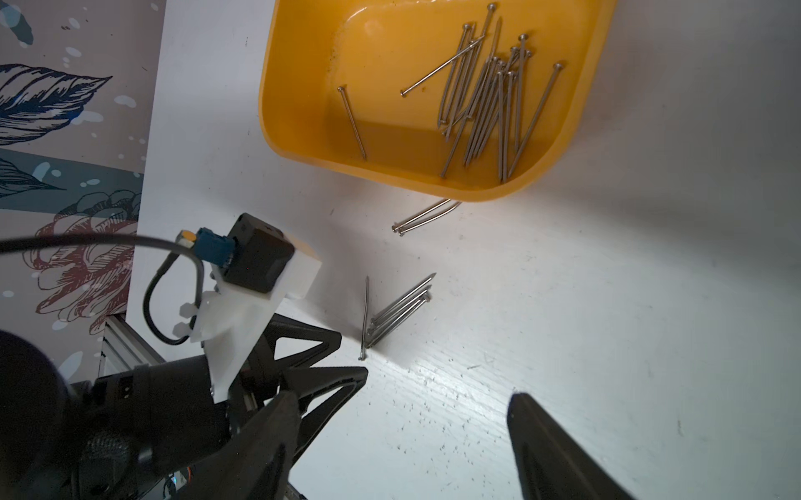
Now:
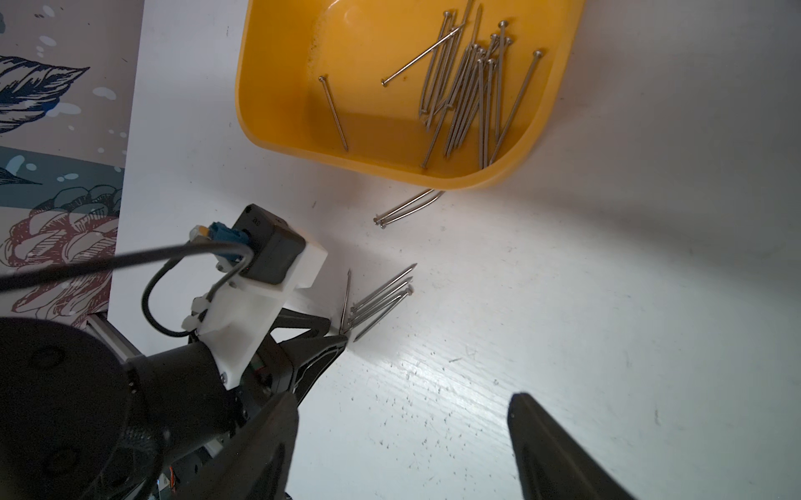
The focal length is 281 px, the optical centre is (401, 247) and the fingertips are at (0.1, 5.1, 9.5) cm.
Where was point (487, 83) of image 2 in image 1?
[507, 95]
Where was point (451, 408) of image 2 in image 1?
[469, 415]
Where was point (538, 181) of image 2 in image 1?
[558, 191]
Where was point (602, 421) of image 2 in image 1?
[624, 431]
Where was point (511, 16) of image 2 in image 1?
[531, 28]
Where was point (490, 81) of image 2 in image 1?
[510, 92]
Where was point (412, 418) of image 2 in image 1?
[430, 424]
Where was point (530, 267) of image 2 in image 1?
[550, 276]
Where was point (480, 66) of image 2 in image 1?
[500, 78]
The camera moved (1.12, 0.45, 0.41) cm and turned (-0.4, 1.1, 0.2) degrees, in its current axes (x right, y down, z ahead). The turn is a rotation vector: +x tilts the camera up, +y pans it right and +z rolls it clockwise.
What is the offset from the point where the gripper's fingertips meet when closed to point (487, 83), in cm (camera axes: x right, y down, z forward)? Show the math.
Same point in image 1: (507, 95)
Lens distortion: small
Corrected for the turn = (507, 95) rotated by (0.4, -1.1, -0.2) degrees = (501, 93)
Shift in x = 501 − 487 = 14 px
Pixels from centre = 501 − 401 = 100 px
Depth = (focal length × move right − pixels from centre × move ahead) ÷ shift = (281 × 1.12 − 100 × 0.41) ÷ 14 = (314.72 − 41) ÷ 14 = 273.72 ÷ 14 = 19.6 cm
Right of the camera ≈ 6.0 cm
Down from the camera ≈ -10.6 cm
Offset = (right, down, depth) − fingertips = (6.0, -10.6, 19.6) − (0.1, 5.1, 9.5) = (5.9, -15.7, 10.1) cm
Between the fingers? no
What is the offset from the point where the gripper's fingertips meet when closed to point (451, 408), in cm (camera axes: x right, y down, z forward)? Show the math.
Same point in image 1: (469, 415)
Lens distortion: small
Corrected for the turn = (469, 415) rotated by (0.4, -1.1, -0.2) degrees = (464, 411)
Shift in x = 464 − 451 = 13 px
Pixels from centre = 464 − 401 = 63 px
Depth = (focal length × move right − pixels from centre × move ahead) ÷ shift = (281 × 1.12 − 63 × 0.41) ÷ 13 = (314.72 − 25.83) ÷ 13 = 288.89 ÷ 13 = 22.2 cm
Right of the camera ≈ 4.0 cm
Down from the camera ≈ 11.9 cm
Offset = (right, down, depth) − fingertips = (4.0, 11.9, 22.2) − (0.1, 5.1, 9.5) = (3.9, 6.8, 12.7) cm
Between the fingers? no
